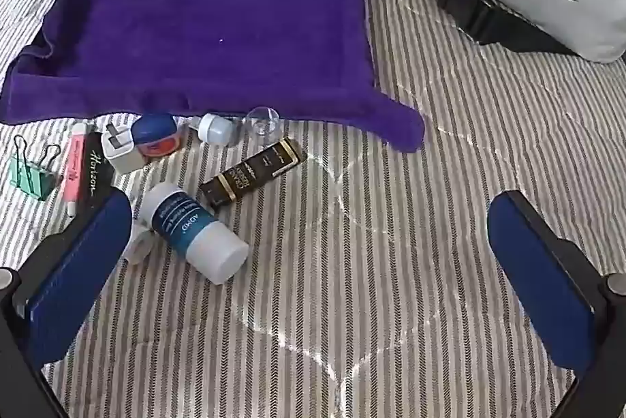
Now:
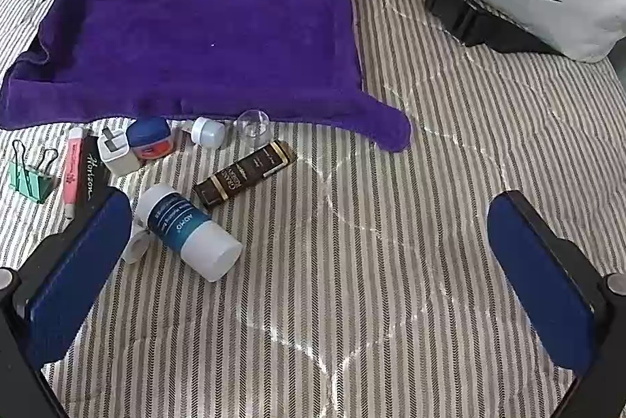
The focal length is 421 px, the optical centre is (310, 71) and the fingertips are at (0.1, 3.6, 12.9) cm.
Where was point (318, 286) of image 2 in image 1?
[328, 290]
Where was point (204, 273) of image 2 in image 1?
[209, 276]
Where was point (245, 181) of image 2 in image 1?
[254, 181]
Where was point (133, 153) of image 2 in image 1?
[137, 150]
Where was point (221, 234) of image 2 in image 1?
[227, 235]
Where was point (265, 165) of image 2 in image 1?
[274, 164]
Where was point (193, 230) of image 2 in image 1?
[199, 231]
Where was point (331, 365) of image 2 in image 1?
[340, 371]
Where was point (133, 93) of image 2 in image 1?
[138, 89]
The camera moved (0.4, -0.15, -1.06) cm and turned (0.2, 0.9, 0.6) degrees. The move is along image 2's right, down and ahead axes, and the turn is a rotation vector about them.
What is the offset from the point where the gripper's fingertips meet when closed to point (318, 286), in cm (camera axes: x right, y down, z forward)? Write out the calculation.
Match in image 1: (328, 290)
Lens distortion: too large to triangulate
Depth ≈ 26.5 cm
Right of the camera ≈ 0.5 cm
Down from the camera ≈ 14.9 cm
From the fingertips = (right, down, depth) - fingertips = (0.5, 14.9, 26.5) - (0.1, 3.6, 12.9) = (0.4, 11.3, 13.6) cm
Would the fingertips close on that exact spot? no
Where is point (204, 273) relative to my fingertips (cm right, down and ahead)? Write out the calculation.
Match in image 1: (209, 276)
Lens distortion: too large to triangulate
Depth ≈ 24.9 cm
Right of the camera ≈ -7.1 cm
Down from the camera ≈ 13.4 cm
From the fingertips = (right, down, depth) - fingertips = (-7.1, 13.4, 24.9) - (0.1, 3.6, 12.9) = (-7.2, 9.8, 12.0) cm
Would the fingertips close on that exact spot? no
